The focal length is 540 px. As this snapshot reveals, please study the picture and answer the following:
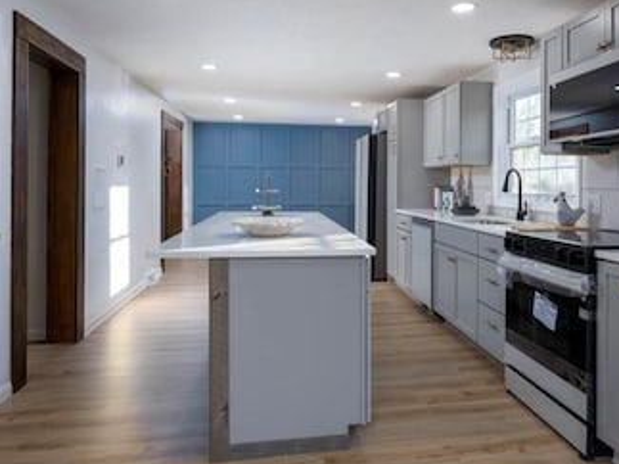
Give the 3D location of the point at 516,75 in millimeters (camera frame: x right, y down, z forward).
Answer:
(1737, -1310, 4257)

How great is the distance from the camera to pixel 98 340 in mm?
4401

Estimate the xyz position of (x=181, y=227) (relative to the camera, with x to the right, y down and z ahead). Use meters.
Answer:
(-2.01, -0.12, 8.97)

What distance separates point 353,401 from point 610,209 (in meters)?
1.94

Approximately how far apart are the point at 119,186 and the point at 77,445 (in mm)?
2957

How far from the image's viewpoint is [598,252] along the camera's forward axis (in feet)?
7.18

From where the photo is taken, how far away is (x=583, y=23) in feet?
8.81

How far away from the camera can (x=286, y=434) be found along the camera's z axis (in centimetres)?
250

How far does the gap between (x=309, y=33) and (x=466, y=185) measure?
2.43m

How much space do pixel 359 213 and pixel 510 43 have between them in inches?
174

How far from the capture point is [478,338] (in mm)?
3700

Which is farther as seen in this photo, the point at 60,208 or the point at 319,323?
the point at 60,208

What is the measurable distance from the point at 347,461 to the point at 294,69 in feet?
12.2

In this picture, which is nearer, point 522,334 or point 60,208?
point 522,334

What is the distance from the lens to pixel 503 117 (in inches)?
179

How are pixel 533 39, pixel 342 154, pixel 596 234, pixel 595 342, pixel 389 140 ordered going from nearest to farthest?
pixel 595 342 < pixel 596 234 < pixel 533 39 < pixel 389 140 < pixel 342 154

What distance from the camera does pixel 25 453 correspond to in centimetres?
264

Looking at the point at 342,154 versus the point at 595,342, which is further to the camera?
the point at 342,154

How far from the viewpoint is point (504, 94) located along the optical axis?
4526 millimetres

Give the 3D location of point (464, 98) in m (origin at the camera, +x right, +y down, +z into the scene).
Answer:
(1.43, -1.23, 4.73)

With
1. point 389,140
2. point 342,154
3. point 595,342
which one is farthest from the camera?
point 342,154

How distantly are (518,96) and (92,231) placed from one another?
143 inches

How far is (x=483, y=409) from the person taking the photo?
2901 mm
